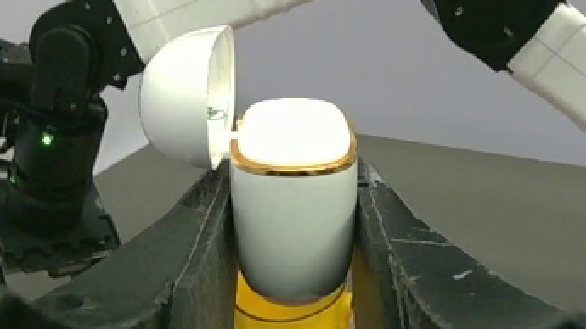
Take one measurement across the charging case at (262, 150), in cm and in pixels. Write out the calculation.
True size ~ 5.9 cm
Edges: (184, 36), (346, 272)
Apparent size = sqrt((346 - 184)**2 + (272 - 36)**2) = 286 px
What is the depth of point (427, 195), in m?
0.764
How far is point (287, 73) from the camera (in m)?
1.057
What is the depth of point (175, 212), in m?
0.111
